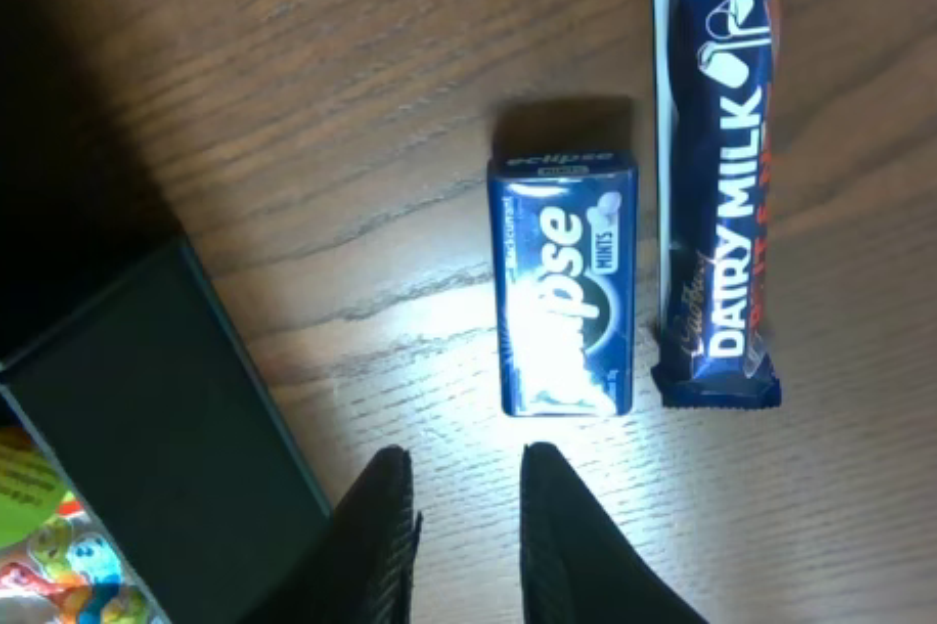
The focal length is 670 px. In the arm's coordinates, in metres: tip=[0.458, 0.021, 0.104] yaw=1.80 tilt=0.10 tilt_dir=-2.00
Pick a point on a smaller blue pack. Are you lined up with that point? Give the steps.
Smaller blue pack: at (561, 195)
Where the gripper would land: (487, 258)
Error right in the image ≈ 0.019 m
Error up in the image ≈ 0.019 m
Image right, in the arm's axes = (cos(yaw), sin(yaw)) = (cos(1.80), sin(1.80)) = (-0.227, 0.974)
Image up, in the arm's axes = (-sin(yaw), cos(yaw)) = (-0.974, -0.227)
Move = error right · image right + error up · image up = 0.019 · (-0.227, 0.974) + 0.019 · (-0.974, -0.227) = (-0.023, 0.014) m
Target = tip + move = (0.458, 0.021) + (-0.023, 0.014) = (0.435, 0.035) m
Distance to move = √((-0.023)² + 0.014²) = 0.027 m
Lined up (within 0.02 m)? 0.027 ≥ 0.02, so no
